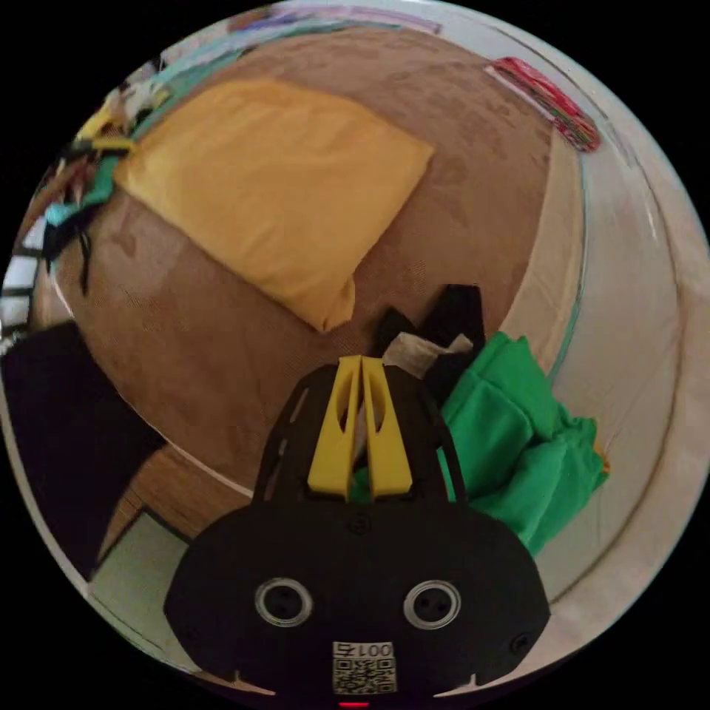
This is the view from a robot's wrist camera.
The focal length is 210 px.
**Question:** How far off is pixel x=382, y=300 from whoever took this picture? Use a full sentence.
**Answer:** From the viewpoint of this photo, pixel x=382, y=300 is 24.6 cm away.

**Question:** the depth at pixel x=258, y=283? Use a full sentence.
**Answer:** The distance between the lens and pixel x=258, y=283 is 22.3 cm.

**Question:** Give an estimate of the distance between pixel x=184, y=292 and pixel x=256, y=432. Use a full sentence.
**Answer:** From pixel x=184, y=292 to pixel x=256, y=432 it is 21.5 cm.

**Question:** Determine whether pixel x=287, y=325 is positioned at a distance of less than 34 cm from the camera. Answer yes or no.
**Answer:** yes

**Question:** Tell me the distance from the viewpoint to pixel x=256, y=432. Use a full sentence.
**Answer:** Measured from the camera, pixel x=256, y=432 is 24.4 cm away.

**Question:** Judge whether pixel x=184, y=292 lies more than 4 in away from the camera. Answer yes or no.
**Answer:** yes

